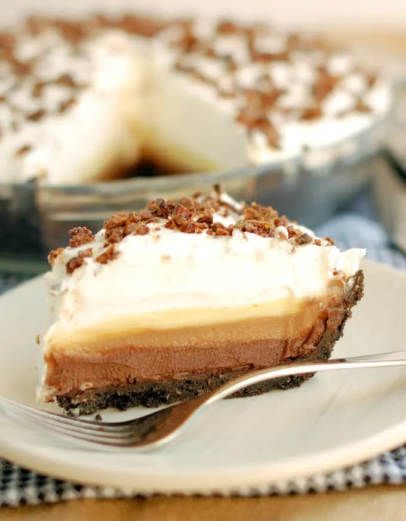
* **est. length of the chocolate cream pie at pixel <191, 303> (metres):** 0.105
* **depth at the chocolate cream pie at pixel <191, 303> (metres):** 0.350
